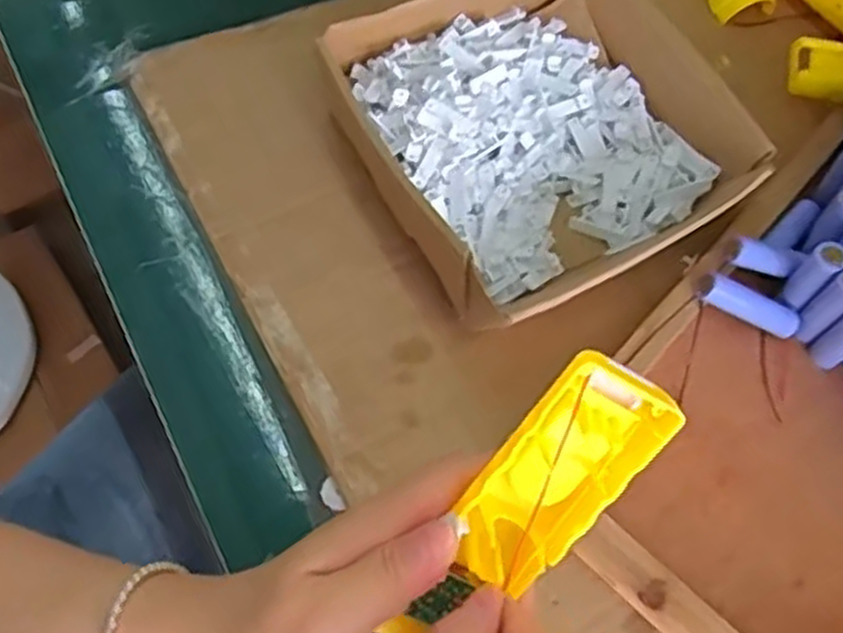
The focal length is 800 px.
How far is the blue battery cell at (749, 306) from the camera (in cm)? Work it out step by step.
Endpoints: (702, 283), (798, 328)
Real size: about 6.3 cm
Apparent size = sqrt((798 - 702)^2 + (328 - 283)^2) = 106 px
Distance from the camera = focal length * real size / apparent size = 800 * 6.3 / 106 = 47.5 cm
